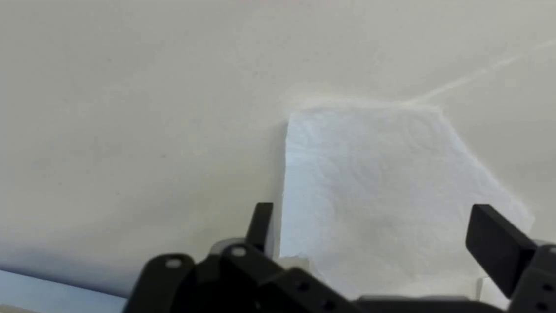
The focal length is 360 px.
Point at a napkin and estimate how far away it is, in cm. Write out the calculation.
Position in the image: (378, 168)
Endpoints: (282, 201), (521, 201)
Size in the image = 521 - 282 = 239 px
True size: about 16.1 cm
Distance = focal length * true size / size in the image = 360 * 16.1 / 239 = 24.3 cm
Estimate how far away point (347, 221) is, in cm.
24.3
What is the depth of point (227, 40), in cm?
18.0
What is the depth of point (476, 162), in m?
0.23
